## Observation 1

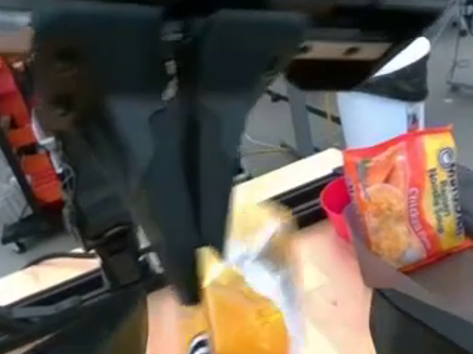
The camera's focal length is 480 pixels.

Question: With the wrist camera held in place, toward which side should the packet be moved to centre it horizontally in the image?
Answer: left

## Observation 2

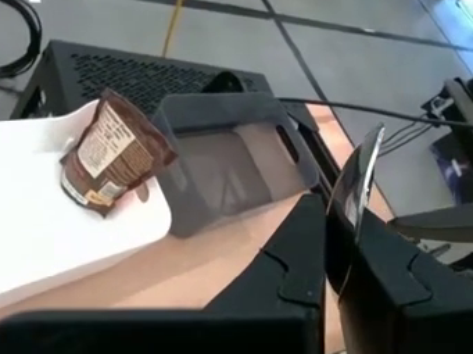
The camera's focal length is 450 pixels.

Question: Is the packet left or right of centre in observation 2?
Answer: left

